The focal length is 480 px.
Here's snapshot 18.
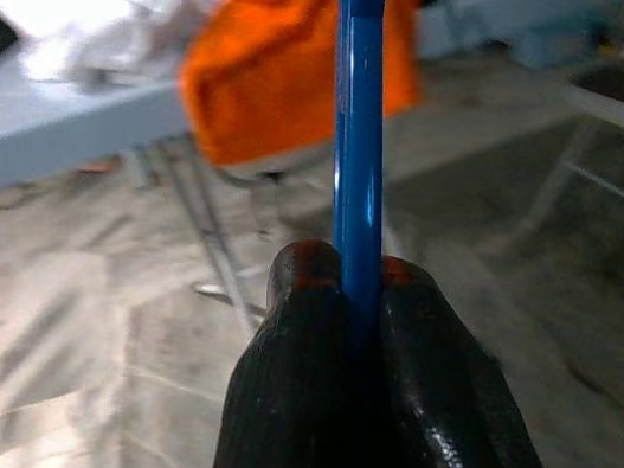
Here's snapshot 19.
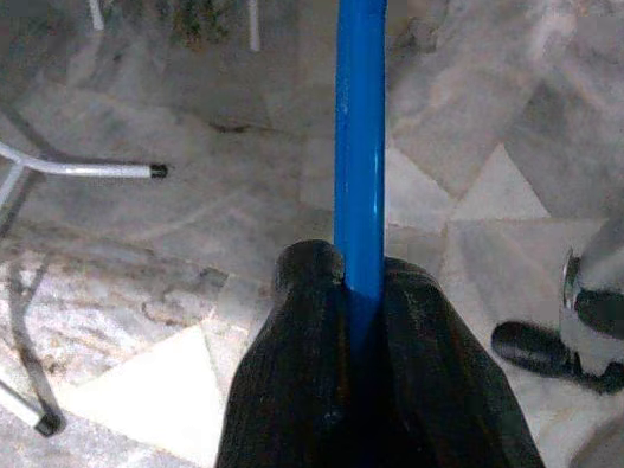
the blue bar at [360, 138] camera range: 8.2 cm
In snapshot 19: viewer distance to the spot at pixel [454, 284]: 78.9 cm
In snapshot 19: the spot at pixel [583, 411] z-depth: 70.3 cm
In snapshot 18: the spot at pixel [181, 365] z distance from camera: 111.7 cm
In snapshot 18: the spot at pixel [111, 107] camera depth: 36.9 cm
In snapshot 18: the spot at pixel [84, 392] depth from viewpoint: 111.2 cm
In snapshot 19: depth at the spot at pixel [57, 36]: 108.7 cm
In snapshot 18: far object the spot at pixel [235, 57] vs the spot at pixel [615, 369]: the spot at pixel [615, 369]
